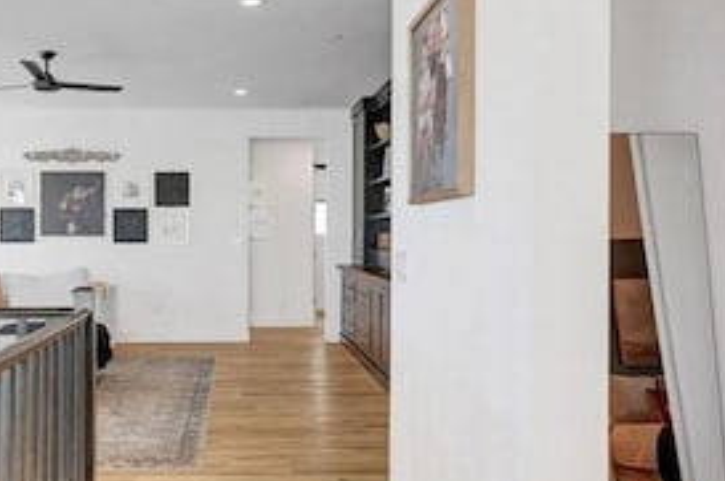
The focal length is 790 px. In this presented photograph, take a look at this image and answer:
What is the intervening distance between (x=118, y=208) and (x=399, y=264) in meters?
6.17

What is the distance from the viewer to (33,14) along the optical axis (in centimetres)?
473

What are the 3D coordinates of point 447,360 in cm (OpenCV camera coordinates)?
(23, 36, 243)

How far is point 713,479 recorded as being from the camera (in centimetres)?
257

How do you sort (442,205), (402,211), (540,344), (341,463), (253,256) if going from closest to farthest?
1. (540,344)
2. (442,205)
3. (402,211)
4. (341,463)
5. (253,256)

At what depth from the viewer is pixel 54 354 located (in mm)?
2436

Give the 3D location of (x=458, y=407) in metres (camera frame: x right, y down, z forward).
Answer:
(0.25, 0.47, 2.31)

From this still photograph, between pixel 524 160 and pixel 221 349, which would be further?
pixel 221 349

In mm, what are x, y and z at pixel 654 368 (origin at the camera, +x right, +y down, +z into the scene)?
(847, 381, 2540)

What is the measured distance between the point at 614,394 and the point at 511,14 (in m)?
1.24

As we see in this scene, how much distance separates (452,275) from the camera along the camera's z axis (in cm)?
238

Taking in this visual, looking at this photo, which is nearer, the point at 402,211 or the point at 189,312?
the point at 402,211

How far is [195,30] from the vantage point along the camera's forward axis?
17.2ft

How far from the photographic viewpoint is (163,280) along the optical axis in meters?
8.62

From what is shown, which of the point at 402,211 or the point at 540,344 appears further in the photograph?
the point at 402,211

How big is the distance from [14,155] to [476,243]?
760 cm

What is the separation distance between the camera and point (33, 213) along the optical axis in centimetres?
846

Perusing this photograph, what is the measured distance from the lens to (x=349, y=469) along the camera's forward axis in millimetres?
4166

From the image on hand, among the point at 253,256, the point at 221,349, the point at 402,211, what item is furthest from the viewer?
the point at 253,256

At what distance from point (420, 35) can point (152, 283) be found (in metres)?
6.61

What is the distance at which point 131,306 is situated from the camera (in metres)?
8.58

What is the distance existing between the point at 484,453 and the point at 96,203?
289 inches

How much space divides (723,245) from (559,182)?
1.20 meters
